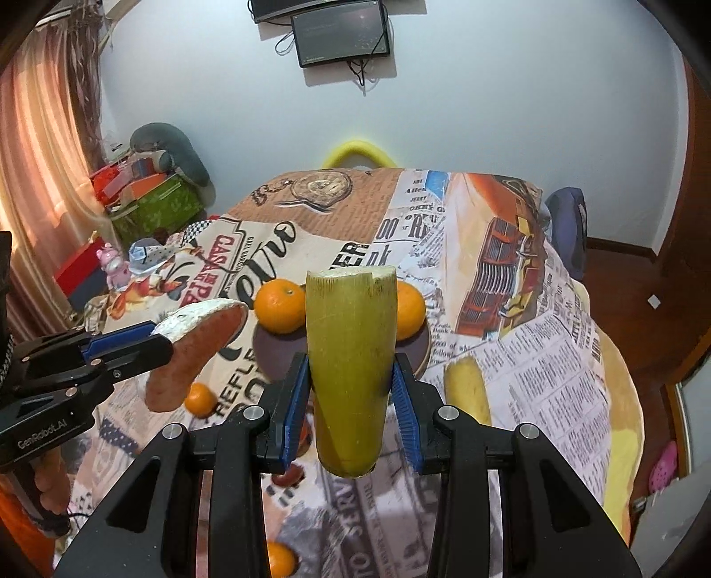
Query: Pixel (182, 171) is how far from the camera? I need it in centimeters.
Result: 124.3cm
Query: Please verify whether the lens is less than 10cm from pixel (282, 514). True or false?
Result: false
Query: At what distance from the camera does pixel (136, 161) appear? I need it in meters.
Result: 1.041m
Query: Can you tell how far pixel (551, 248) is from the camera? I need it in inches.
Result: 15.3in
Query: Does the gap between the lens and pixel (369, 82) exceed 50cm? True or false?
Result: true
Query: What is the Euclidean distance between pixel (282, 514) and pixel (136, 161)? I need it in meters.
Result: 1.677m
